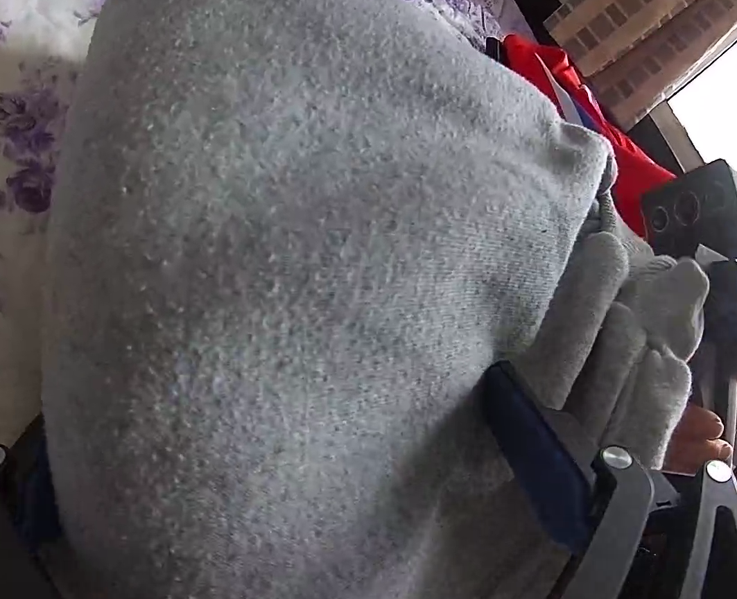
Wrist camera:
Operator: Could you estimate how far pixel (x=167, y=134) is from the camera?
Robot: 0.066 m
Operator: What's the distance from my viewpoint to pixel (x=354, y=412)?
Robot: 0.085 m
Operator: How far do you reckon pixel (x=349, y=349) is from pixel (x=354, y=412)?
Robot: 0.013 m
